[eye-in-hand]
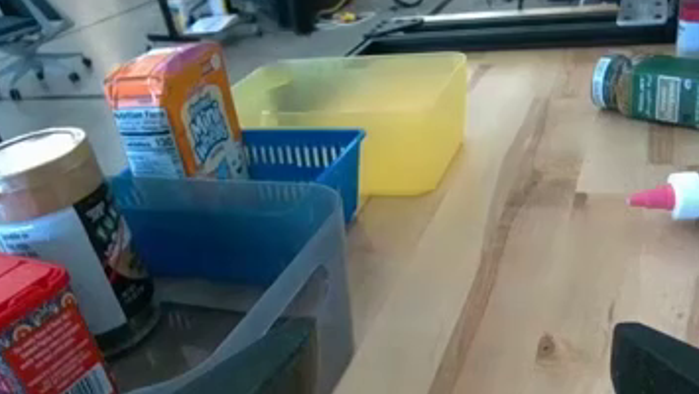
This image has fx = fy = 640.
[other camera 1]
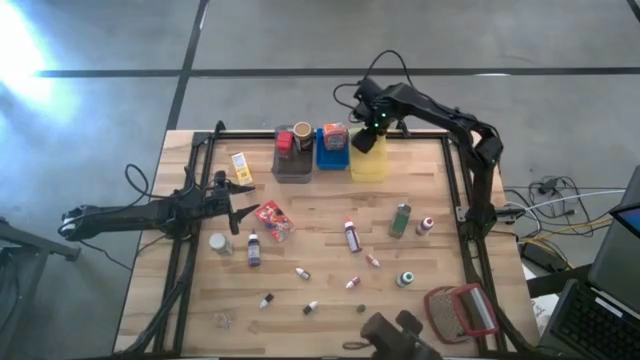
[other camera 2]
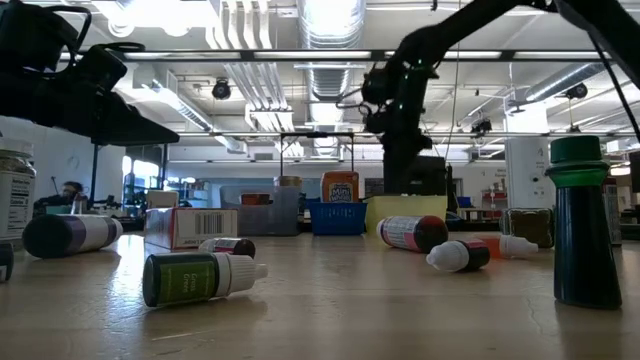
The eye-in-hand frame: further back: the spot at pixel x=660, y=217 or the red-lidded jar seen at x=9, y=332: The spot at pixel x=660, y=217
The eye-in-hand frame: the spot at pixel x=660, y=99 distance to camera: 19 in
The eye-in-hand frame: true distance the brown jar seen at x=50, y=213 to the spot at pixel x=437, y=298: 8 in
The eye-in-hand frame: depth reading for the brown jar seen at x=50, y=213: 12 in
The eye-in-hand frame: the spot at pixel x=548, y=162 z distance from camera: 19 in
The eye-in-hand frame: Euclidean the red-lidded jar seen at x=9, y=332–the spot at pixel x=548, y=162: 14 in
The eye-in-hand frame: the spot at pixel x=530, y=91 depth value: 23 in
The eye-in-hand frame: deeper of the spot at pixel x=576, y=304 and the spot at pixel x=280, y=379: The spot at pixel x=576, y=304
